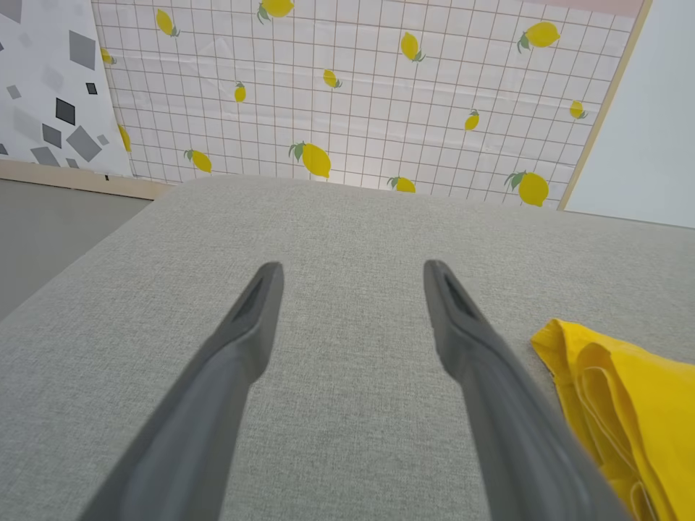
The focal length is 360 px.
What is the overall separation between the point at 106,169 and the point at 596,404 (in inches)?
49.36

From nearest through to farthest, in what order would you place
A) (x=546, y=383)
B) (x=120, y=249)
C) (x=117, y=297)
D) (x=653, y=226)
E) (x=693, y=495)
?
(x=693, y=495) → (x=546, y=383) → (x=117, y=297) → (x=120, y=249) → (x=653, y=226)

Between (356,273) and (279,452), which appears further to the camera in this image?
(356,273)

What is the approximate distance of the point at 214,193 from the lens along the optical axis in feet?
1.385

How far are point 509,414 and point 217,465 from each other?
0.053 m

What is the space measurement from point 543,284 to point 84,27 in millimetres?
1118

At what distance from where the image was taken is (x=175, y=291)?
273 millimetres

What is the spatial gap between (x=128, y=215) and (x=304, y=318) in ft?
3.158

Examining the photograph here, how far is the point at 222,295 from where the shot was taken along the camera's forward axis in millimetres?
271

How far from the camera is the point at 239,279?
0.288 meters

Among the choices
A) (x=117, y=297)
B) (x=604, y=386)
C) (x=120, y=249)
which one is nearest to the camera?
(x=604, y=386)

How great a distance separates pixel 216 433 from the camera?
0.063 m

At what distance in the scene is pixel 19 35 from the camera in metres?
0.814

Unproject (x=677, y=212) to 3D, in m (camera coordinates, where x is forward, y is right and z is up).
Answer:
(1.083, 1.036, 0.151)

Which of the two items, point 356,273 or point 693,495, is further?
point 356,273

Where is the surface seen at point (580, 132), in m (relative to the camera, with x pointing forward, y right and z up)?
(0.844, 0.569, 0.312)

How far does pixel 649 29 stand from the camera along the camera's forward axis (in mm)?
801

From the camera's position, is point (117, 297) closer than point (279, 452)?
No

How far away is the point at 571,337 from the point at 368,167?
2.600ft

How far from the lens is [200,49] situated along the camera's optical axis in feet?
2.667

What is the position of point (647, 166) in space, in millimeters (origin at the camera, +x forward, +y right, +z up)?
(1004, 874, 275)

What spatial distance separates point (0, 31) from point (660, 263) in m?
1.431

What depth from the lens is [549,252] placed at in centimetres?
35.0
